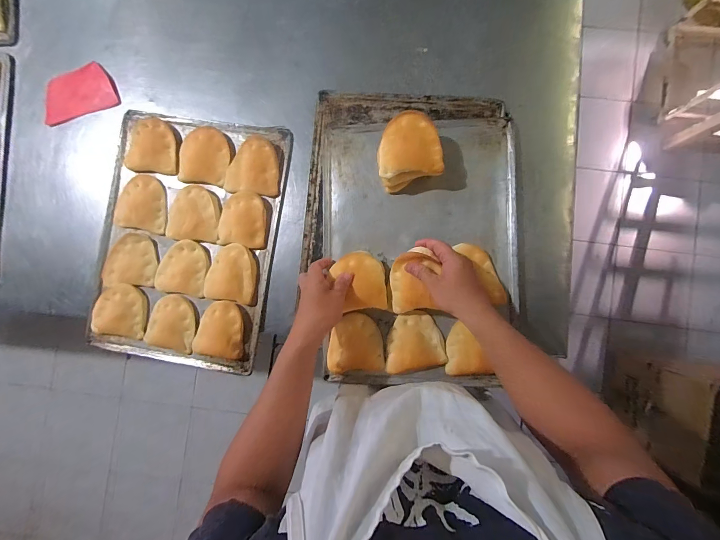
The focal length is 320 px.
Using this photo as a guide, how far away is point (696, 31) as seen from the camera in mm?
1261

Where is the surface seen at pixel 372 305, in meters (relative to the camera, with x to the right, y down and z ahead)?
(0.020, 0.057, 0.526)

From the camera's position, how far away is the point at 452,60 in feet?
1.871

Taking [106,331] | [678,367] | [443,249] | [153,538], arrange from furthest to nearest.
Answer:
[153,538]
[678,367]
[106,331]
[443,249]

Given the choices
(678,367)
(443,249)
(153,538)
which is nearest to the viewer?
(443,249)

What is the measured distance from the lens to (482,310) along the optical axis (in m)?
0.457

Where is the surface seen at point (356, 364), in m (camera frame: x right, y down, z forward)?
(-0.005, 0.161, 0.549)

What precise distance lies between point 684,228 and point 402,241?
4.754ft

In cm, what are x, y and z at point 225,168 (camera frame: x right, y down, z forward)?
(-24.6, -18.7, 59.2)

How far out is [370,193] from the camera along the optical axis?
1.892 ft

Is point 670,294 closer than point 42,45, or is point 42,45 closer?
point 42,45

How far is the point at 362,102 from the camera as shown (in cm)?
58.4

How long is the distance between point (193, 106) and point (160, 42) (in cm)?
13.8

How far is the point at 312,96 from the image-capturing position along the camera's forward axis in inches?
23.77

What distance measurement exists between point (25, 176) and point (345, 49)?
2.161 ft

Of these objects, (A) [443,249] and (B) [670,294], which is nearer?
(A) [443,249]

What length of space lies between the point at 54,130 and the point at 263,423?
703mm

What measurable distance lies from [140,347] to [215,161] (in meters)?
0.377

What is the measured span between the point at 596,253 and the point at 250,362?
4.628ft

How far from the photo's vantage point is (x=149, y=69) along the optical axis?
2.050 ft

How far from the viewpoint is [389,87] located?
592mm

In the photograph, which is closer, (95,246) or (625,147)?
(95,246)

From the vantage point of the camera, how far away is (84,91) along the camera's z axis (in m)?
0.630
